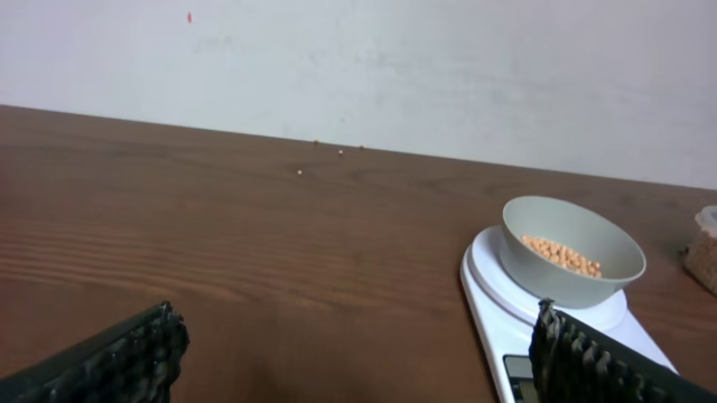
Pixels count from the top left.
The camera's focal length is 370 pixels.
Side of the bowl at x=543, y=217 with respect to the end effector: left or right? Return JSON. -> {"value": "right"}
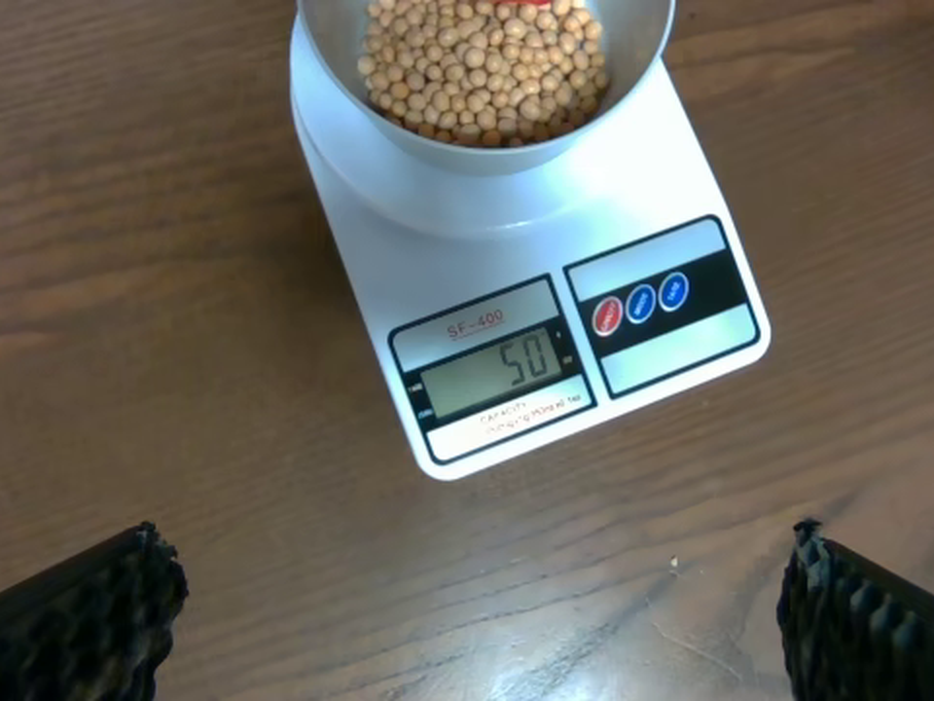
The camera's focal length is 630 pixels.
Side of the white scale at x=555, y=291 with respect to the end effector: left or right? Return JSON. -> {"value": "right"}
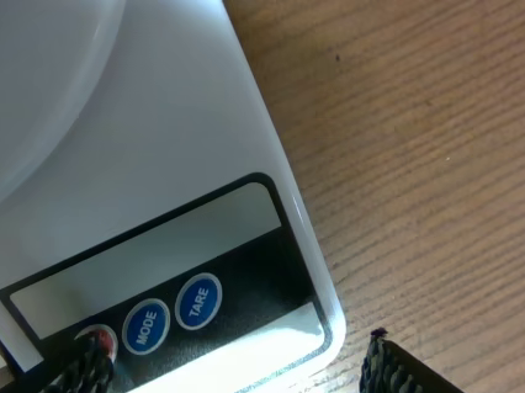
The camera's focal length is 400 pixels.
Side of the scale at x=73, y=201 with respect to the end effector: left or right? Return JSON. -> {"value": "left"}
